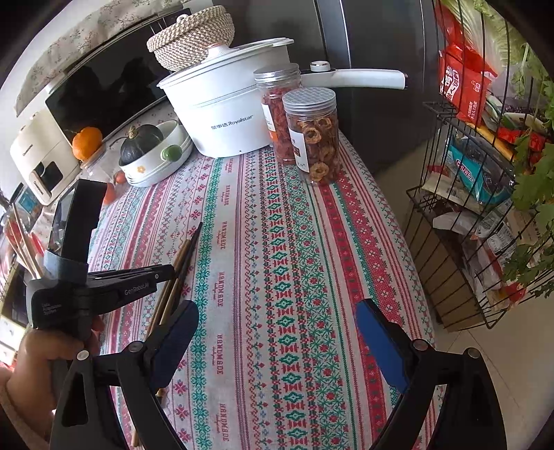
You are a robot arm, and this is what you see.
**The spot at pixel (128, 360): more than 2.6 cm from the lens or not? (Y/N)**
Y

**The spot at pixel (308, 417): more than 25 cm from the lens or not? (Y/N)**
N

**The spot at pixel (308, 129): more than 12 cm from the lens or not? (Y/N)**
Y

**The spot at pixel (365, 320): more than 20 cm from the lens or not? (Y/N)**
N

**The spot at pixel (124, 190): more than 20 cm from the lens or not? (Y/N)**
Y

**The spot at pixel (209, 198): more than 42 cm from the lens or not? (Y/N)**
N

